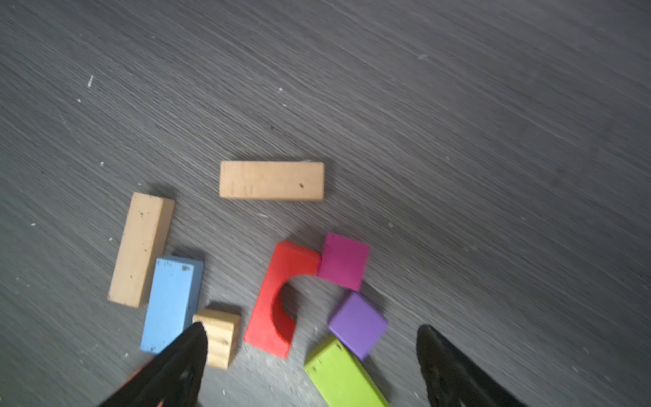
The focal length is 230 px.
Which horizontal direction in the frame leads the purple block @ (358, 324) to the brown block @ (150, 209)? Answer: Left
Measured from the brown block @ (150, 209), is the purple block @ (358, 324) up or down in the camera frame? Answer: Down
